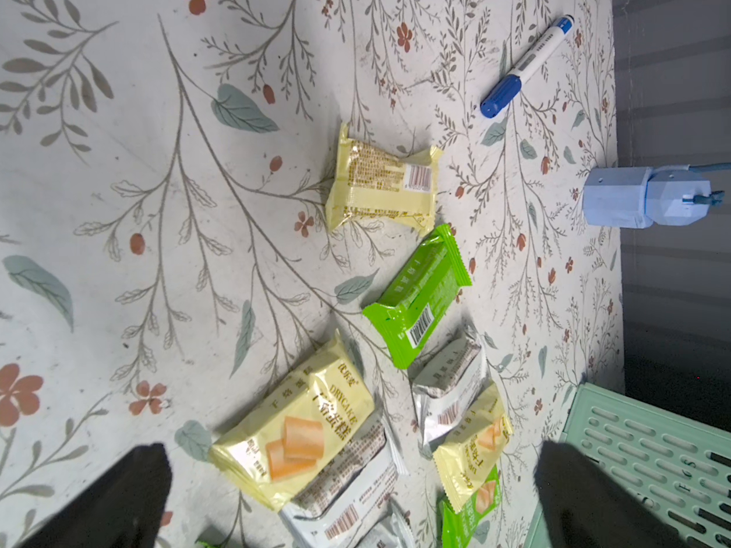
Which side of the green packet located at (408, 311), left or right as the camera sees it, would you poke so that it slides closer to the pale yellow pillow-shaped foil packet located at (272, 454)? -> Right
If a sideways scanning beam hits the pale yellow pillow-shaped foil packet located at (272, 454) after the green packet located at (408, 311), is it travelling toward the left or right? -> Left
